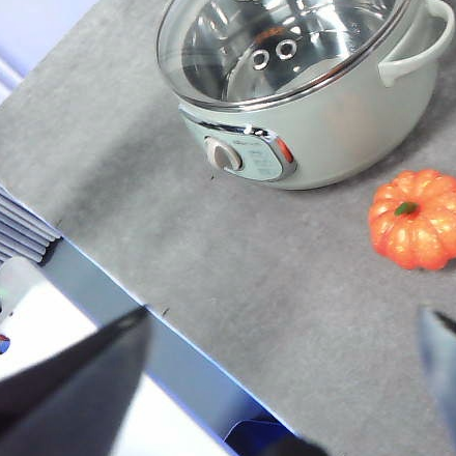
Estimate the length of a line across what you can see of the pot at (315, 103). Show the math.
Real span ≈ 23.7 cm
Edges: (169, 83), (433, 83)
Span in pixels = 433 - 169 = 264 px
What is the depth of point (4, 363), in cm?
50.2
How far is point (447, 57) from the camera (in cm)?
48.8
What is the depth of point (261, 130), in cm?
37.7
